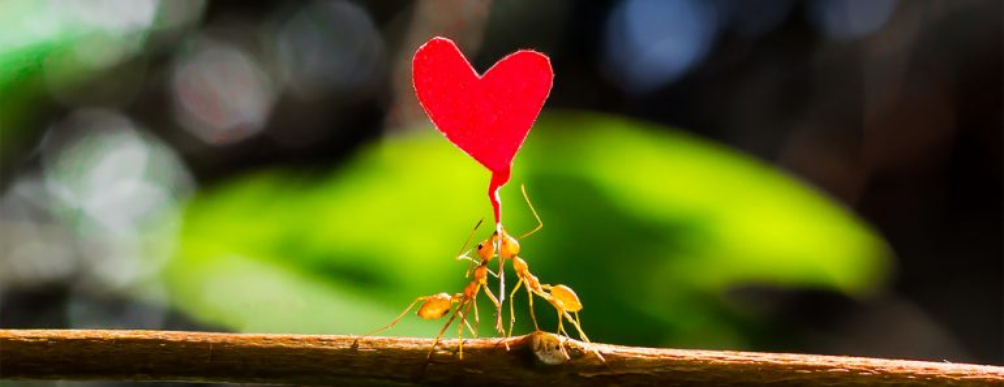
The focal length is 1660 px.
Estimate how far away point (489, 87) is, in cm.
12.6
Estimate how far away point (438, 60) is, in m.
0.124
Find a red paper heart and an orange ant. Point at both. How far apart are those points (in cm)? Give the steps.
Red paper heart: at (483, 103), depth ≈ 12.6 cm
Orange ant: at (536, 287), depth ≈ 13.9 cm
Difference in the image plane ≈ 1.5 cm
Depth difference = 13.9 - 12.6 = 1.3 cm
Distance = √(difference in the image plane² + depth difference²) = √(1.5² + 1.3²) = 2.0 cm
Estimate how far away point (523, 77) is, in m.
0.125
